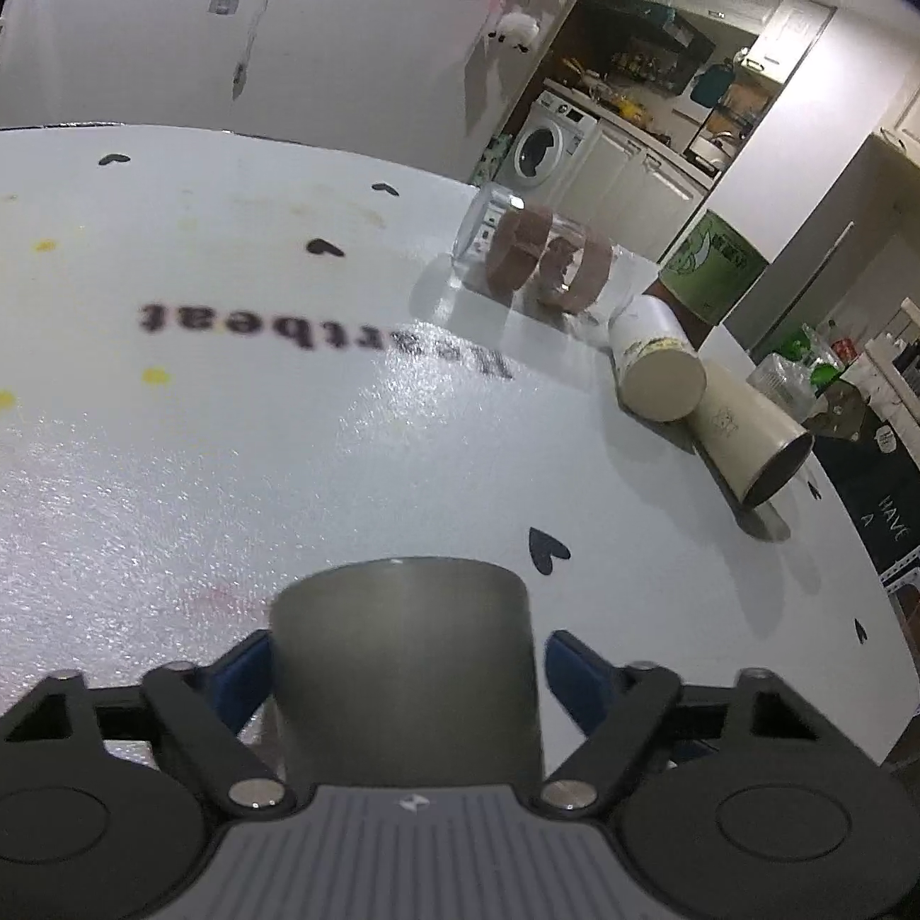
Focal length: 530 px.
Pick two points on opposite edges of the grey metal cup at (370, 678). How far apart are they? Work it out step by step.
Real size: about 6.5 cm
Endpoints: (273, 683), (537, 670)
Size in pixels = sqrt((537 - 273)^2 + (683 - 670)^2) = 264 px
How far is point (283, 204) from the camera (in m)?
0.34
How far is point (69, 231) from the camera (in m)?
0.24
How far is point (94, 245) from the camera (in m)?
0.24
